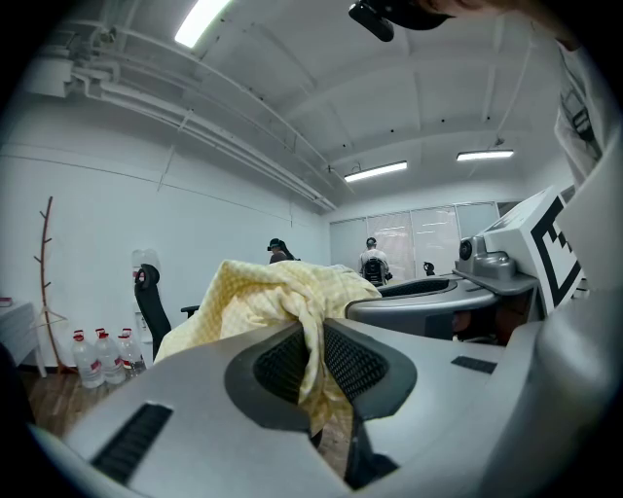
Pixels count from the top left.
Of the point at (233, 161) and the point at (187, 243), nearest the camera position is the point at (187, 243).
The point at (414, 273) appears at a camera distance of 10 ft.
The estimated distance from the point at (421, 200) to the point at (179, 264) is 15 ft.
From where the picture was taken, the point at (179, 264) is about 4 ft away.
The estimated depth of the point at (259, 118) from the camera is 6 ft.
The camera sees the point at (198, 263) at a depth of 5 ft.
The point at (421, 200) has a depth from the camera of 9 ft.
